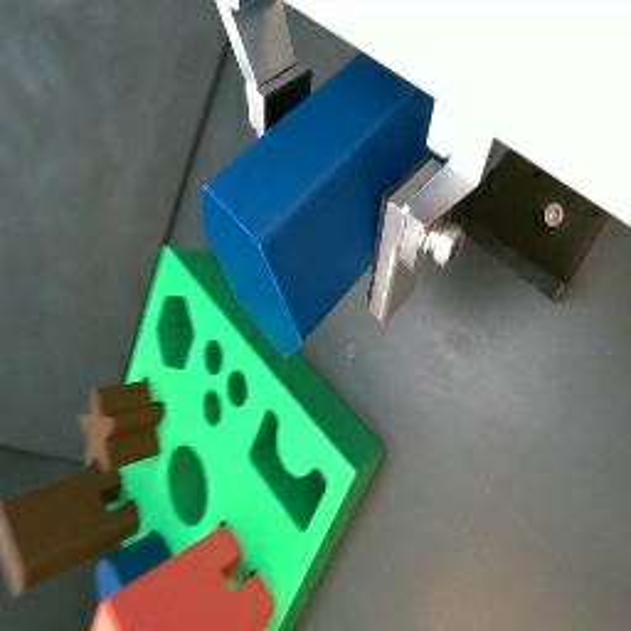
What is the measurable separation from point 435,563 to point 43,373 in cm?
44.3

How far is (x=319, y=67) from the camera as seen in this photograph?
1.045 ft

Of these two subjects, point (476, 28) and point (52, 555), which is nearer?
point (476, 28)

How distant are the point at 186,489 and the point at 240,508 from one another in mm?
86

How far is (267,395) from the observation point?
0.941 ft

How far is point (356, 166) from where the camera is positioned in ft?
0.399

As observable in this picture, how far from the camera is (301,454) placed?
27.1 cm

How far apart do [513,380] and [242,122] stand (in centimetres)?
28.4

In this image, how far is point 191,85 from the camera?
373 millimetres

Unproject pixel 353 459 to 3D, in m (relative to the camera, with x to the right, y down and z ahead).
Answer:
(0.030, 0.071, 0.258)

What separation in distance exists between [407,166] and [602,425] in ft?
0.579

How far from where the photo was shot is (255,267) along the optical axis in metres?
0.117

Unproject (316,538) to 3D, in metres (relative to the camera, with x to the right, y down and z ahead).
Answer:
(0.006, 0.114, 0.265)

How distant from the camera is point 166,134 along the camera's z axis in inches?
15.10

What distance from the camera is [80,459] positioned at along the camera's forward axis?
19.44 inches

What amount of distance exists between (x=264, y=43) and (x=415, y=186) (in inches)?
2.87

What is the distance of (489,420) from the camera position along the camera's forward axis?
9.85 inches

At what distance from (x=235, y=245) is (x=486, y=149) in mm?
73

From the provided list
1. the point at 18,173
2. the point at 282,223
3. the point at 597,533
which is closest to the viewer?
the point at 282,223

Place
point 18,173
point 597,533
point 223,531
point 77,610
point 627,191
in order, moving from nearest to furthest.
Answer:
point 627,191 < point 597,533 < point 223,531 < point 18,173 < point 77,610

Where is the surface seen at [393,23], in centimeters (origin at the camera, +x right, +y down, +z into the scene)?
(1.8, -4.6, 7.9)

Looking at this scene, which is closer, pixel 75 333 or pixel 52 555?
pixel 52 555

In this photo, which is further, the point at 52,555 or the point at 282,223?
the point at 52,555
